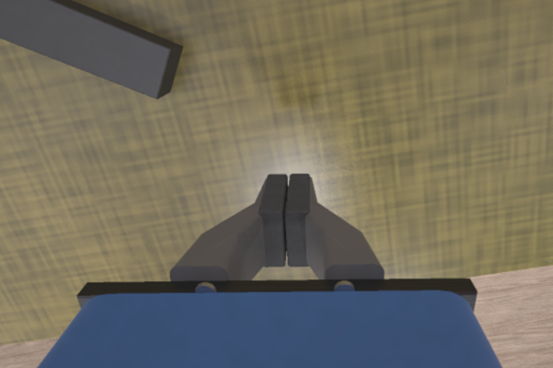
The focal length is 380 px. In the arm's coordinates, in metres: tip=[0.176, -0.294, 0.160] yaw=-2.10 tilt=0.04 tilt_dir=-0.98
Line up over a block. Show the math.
Block: at (86, 38)
Where the gripper would land: (293, 147)
Error right in the image ≈ -0.093 m
Error up in the image ≈ 0.062 m
Image right, in the arm's axes = (cos(yaw), sin(yaw)) = (cos(-2.10), sin(-2.10)) = (-0.505, -0.863)
Image up, in the arm's axes = (-sin(yaw), cos(yaw)) = (0.863, -0.505)
Move = error right × image right + error up × image up = -0.093 × (-0.505, -0.863) + 0.062 × (0.863, -0.505) = (0.100, 0.049) m
Goal = tip + move = (0.176, -0.294) + (0.100, 0.049) = (0.276, -0.245) m
Distance to move = √(0.100² + 0.049²) = 0.111 m
Lined up before the move (within 0.02 m)? 0.111 ≥ 0.02, so no
